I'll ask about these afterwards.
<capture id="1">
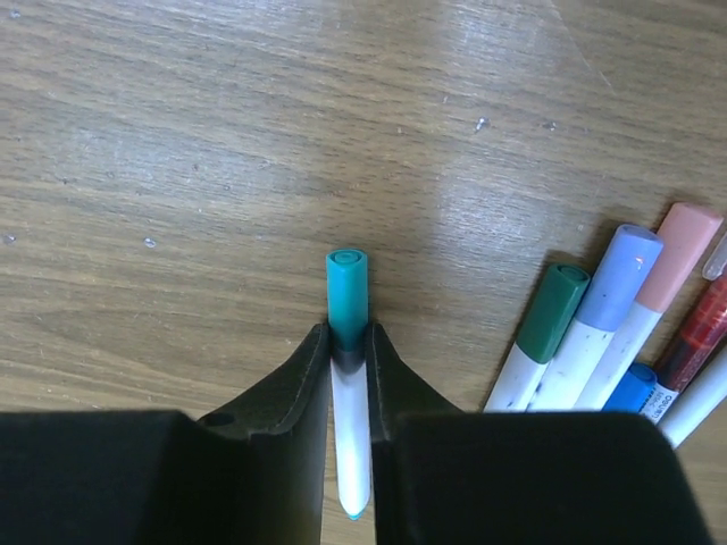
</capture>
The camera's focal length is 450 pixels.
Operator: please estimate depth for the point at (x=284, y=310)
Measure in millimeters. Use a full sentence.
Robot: Along the camera's viewing axis, the point at (x=284, y=310) is 148 millimeters out.
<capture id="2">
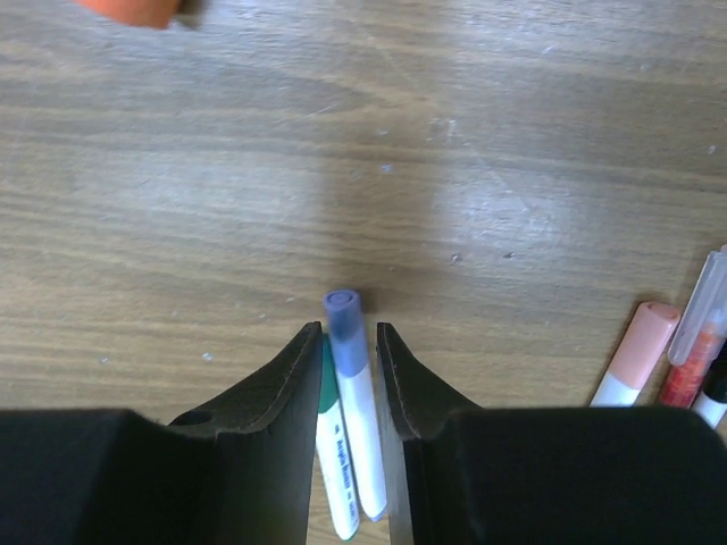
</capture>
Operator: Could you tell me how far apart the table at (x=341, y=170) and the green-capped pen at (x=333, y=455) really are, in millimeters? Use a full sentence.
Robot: The green-capped pen at (x=333, y=455) lies at a distance from the table at (x=341, y=170) of about 118 millimeters.
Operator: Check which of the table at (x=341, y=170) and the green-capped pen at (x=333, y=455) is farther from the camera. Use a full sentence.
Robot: Of the table at (x=341, y=170) and the green-capped pen at (x=333, y=455), the more distant from the viewpoint is the green-capped pen.
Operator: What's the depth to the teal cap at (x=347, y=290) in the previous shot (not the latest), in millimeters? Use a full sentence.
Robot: From the lens, the teal cap at (x=347, y=290) in the previous shot (not the latest) is about 130 millimeters away.
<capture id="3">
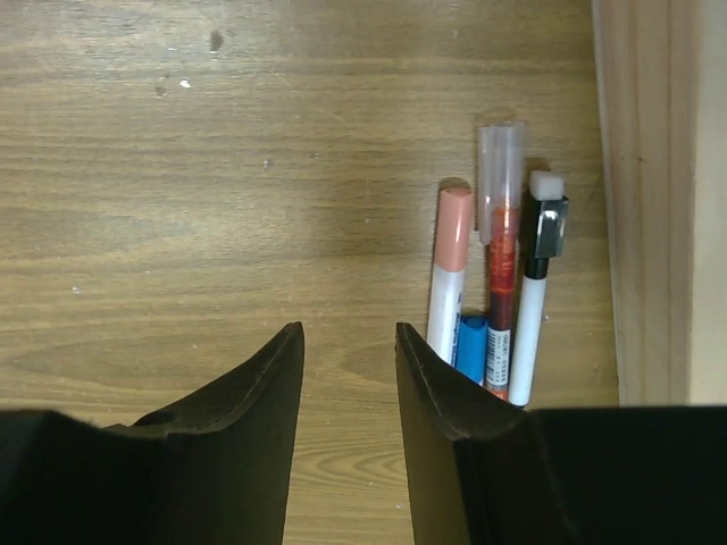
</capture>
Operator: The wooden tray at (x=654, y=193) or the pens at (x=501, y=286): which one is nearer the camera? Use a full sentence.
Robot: Out of the wooden tray at (x=654, y=193) and the pens at (x=501, y=286), closest to the camera is the wooden tray.
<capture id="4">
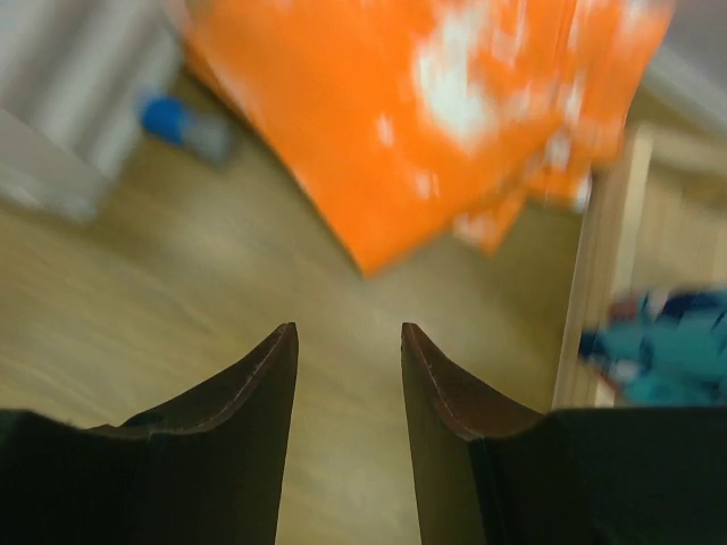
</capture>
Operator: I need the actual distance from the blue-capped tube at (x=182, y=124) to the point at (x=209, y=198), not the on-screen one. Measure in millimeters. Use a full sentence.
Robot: The Euclidean distance from the blue-capped tube at (x=182, y=124) to the point at (x=209, y=198) measures 56 millimeters.
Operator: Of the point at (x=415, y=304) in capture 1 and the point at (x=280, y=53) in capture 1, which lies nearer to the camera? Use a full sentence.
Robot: When the point at (x=415, y=304) in capture 1 and the point at (x=280, y=53) in capture 1 are compared by distance to the camera, the closer is the point at (x=280, y=53) in capture 1.
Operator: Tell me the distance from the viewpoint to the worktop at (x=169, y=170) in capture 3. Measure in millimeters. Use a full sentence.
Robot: The range from the camera to the worktop at (x=169, y=170) in capture 3 is 168 millimeters.
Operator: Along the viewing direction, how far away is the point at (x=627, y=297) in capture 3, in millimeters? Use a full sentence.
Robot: The distance from the camera to the point at (x=627, y=297) in capture 3 is 174 millimeters.
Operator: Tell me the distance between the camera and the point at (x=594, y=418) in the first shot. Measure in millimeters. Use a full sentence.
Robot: The point at (x=594, y=418) in the first shot is at a depth of 34 millimeters.
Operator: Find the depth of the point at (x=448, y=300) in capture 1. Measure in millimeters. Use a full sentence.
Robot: The depth at the point at (x=448, y=300) in capture 1 is 144 millimeters.
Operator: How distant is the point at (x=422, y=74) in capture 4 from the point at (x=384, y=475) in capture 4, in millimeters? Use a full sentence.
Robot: The distance of the point at (x=384, y=475) in capture 4 from the point at (x=422, y=74) in capture 4 is about 316 millimeters.
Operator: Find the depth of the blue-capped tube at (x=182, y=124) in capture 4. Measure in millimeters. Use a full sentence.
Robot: Measured from the camera, the blue-capped tube at (x=182, y=124) in capture 4 is 308 millimeters away.
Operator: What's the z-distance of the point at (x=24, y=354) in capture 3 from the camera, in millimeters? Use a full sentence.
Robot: Along the camera's viewing axis, the point at (x=24, y=354) in capture 3 is 209 millimeters out.
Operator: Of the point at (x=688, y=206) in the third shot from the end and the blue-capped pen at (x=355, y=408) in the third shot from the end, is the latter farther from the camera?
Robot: Yes
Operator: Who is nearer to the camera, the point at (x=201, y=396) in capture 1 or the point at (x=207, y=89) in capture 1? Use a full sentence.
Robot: Comparing how far the point at (x=201, y=396) in capture 1 and the point at (x=207, y=89) in capture 1 are from the camera, the nearer is the point at (x=207, y=89) in capture 1.
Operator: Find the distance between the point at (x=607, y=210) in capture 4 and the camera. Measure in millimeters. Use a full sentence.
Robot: In camera coordinates, the point at (x=607, y=210) in capture 4 has a depth of 365 millimeters.
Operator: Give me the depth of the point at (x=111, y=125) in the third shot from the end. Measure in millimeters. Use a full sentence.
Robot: The estimated depth of the point at (x=111, y=125) in the third shot from the end from the camera is 133 millimeters.
